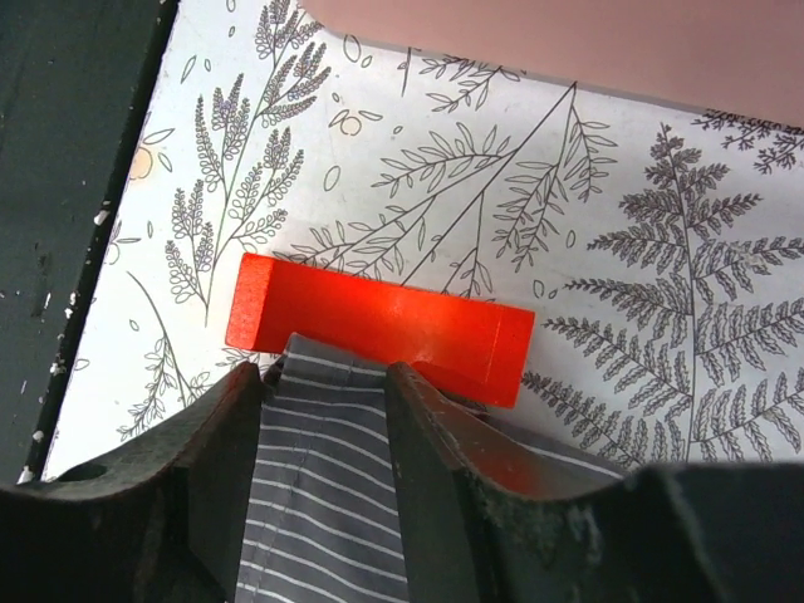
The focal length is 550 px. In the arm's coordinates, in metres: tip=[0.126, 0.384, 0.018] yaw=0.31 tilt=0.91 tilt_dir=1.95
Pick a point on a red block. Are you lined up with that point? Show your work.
Red block: at (378, 328)
Where the gripper would land if lowered straight down: (321, 374)
Gap right in the image ≈ 0.017 m
Gap up in the image ≈ 0.013 m
Image right, in the arm's axes = (cos(yaw), sin(yaw)) = (cos(0.31), sin(0.31)) = (0.952, 0.305)
Image up, in the arm's axes = (-sin(yaw), cos(yaw)) = (-0.305, 0.952)
Move = gap right × image right + gap up × image up = 0.017 × (0.952, 0.305) + 0.013 × (-0.305, 0.952) = (0.012, 0.018) m
Goal = tip + move = (0.126, 0.384) + (0.012, 0.018) = (0.138, 0.402) m
Distance to move = √(0.012² + 0.018²) = 0.022 m
Lined up (within 0.02 m)? 0.022 ≥ 0.02, so no
